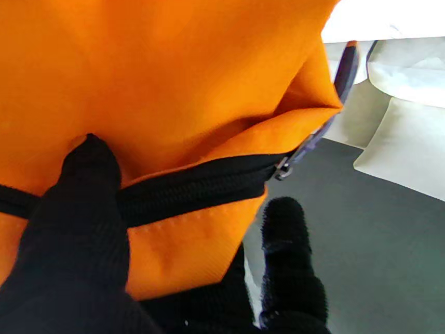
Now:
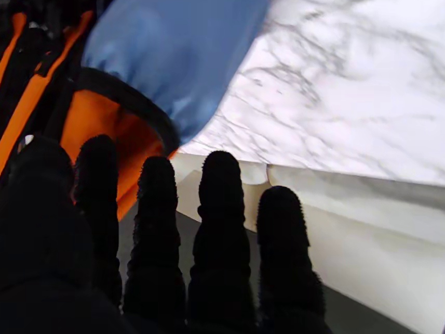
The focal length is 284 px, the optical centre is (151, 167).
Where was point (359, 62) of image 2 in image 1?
out of view
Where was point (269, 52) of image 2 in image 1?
out of view
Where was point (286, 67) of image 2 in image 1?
out of view
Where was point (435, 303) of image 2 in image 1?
out of view
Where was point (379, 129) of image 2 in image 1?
out of view
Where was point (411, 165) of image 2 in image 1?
out of view
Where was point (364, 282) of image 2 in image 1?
out of view
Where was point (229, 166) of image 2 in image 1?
moved
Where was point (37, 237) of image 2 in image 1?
on the gripper
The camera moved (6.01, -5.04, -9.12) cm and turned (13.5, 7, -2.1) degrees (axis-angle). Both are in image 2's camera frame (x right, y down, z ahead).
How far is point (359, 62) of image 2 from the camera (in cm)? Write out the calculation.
In image 1: out of view, so can't triangulate
Depth ≈ 21.3 cm
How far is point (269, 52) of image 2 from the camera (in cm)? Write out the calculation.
In image 1: out of view, so can't triangulate
Depth ≈ 24.6 cm
